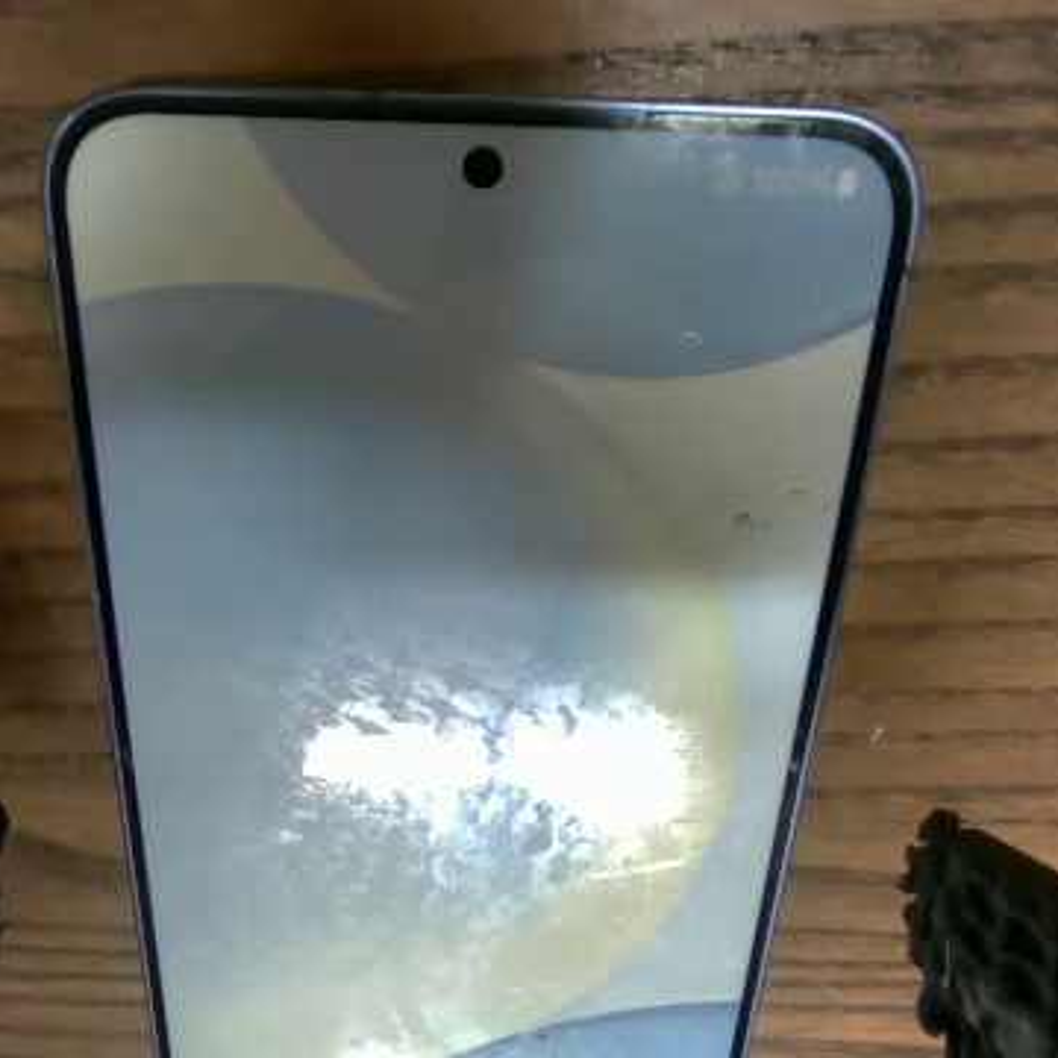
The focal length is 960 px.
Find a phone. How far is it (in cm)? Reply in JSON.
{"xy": [477, 333], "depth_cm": 8.9}
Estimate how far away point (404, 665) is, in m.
0.10
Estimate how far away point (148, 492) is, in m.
0.10
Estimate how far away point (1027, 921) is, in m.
0.08
